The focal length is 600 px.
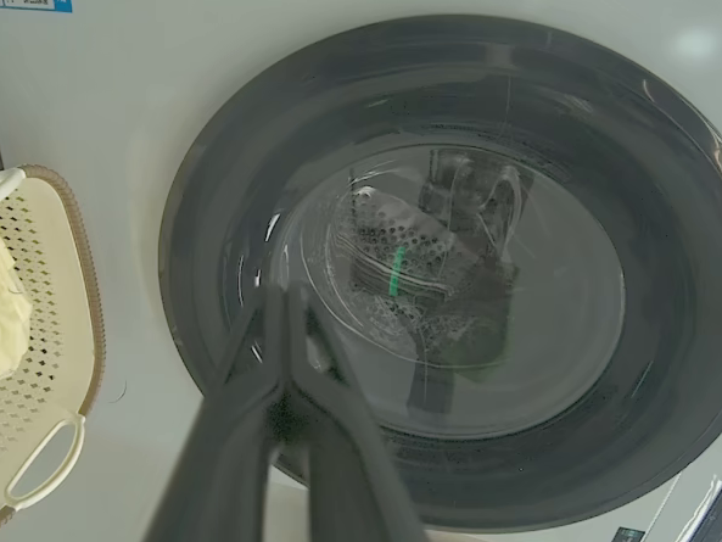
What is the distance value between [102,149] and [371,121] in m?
0.23

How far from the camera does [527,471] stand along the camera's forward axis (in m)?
0.57

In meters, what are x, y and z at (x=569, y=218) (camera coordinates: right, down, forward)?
(0.154, -0.040, 0.472)

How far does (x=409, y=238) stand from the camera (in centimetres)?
54.7

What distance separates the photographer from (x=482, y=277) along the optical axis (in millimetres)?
549

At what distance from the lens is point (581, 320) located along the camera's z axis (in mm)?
514

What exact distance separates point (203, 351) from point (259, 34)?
0.970ft

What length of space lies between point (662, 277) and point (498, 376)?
0.540 feet

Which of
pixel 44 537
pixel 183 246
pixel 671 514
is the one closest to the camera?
pixel 183 246

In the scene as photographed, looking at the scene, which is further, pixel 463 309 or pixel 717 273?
pixel 463 309

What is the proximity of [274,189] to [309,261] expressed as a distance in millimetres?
88

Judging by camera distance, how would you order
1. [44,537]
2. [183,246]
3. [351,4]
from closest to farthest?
[351,4], [183,246], [44,537]

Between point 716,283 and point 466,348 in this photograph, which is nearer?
point 716,283

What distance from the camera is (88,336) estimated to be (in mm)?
572

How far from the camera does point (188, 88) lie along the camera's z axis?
17.52 inches

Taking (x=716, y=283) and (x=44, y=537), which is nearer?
(x=716, y=283)

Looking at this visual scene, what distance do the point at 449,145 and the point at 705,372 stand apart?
0.26m

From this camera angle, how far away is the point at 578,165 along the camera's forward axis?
1.429 ft

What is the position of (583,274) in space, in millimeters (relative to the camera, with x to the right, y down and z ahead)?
(171, 2, 496)

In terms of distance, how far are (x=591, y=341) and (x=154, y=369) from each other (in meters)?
0.41

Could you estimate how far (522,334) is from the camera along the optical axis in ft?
1.80

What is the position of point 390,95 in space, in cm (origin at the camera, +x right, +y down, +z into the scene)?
(2.1, -12.5, 42.6)

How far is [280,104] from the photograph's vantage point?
0.42 meters
